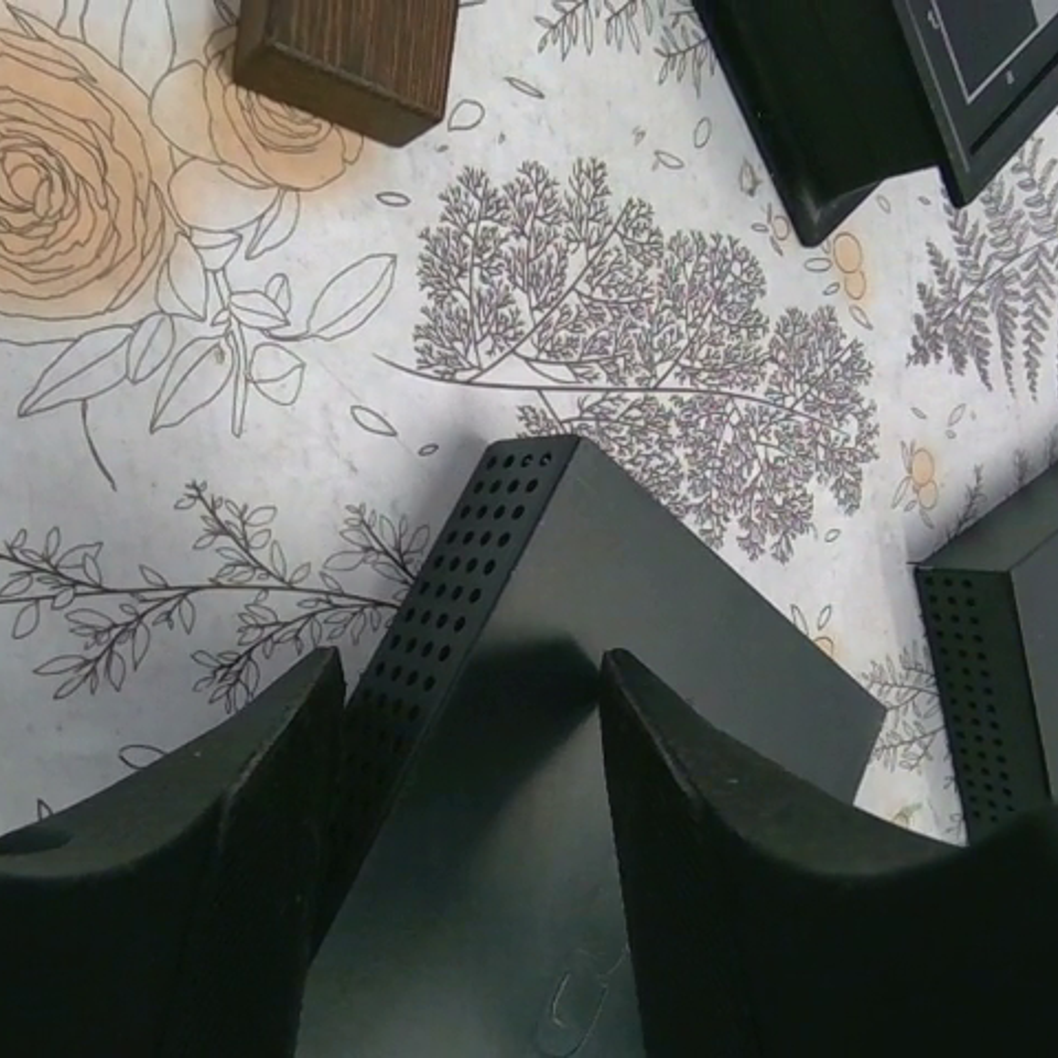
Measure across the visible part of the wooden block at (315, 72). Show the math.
Real size ≈ 3.2 cm
Edge pixels: (234, 72), (448, 72)
Size in pixels = 448 − 234 = 214 px
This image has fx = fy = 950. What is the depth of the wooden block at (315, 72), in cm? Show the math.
Depth = focal length × real size / size in pixels = 950 × 3.2 / 214 = 14.2 cm
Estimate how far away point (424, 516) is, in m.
0.16
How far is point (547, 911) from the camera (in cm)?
14.8
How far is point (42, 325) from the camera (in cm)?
12.7
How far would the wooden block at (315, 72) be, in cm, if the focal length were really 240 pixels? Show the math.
Depth = focal length × real size / size in pixels = 240 × 3.2 / 214 = 3.6 cm
